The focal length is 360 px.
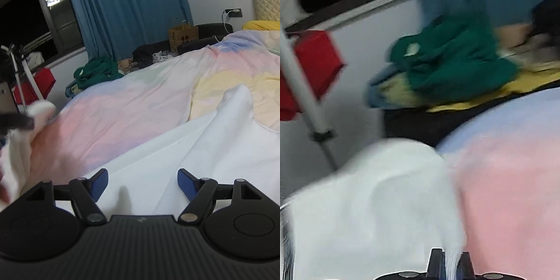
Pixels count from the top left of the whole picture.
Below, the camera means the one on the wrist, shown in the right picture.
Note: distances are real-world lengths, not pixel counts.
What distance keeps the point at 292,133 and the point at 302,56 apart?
0.41 m

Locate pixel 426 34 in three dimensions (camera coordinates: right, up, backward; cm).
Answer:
(2.2, 40.5, -135.1)

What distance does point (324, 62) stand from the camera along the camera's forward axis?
1.26 metres

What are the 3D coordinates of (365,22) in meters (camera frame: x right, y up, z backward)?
(-0.262, 0.552, -1.637)

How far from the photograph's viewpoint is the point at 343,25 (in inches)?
64.05

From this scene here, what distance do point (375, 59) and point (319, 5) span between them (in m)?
0.49

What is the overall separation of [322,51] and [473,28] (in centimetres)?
58.6

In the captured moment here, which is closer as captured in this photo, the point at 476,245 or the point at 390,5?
the point at 476,245

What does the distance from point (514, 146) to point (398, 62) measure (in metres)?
1.09

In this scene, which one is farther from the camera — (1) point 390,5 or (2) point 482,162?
(1) point 390,5

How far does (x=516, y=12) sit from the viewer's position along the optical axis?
165.1 centimetres

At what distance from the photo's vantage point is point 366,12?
1.64m

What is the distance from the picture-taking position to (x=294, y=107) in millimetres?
1249

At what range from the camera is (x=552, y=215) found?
27.9 centimetres

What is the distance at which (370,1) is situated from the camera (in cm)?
162.7

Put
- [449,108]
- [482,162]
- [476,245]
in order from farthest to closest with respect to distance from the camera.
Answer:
[449,108] > [482,162] > [476,245]

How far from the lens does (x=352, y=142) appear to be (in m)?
1.76
